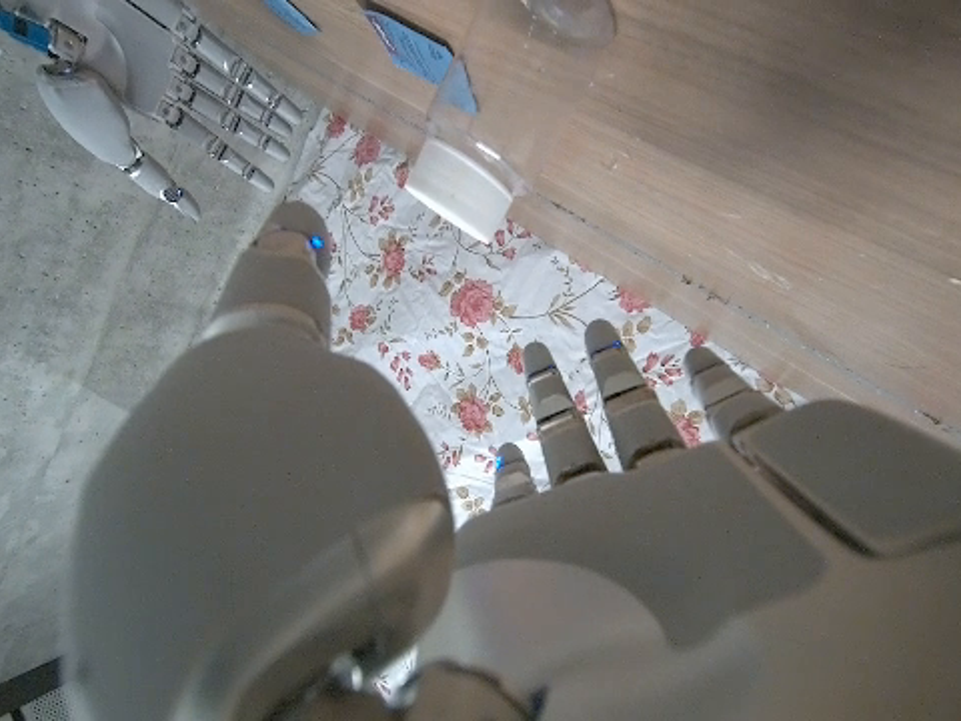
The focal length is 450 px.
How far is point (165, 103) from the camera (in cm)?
36.3
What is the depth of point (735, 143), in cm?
16.8
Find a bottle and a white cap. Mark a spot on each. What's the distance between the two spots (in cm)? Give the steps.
Bottle: at (521, 71), depth ≈ 14.9 cm
White cap: at (449, 183), depth ≈ 14.9 cm
Gap across the image ≈ 4.2 cm
Depth gap = 14.9 − 14.9 = 0.0 cm
Distance = √(gap across the image² + depth gap²) = √(4.2² + 0.0²) = 4.2 cm
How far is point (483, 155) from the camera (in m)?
0.15
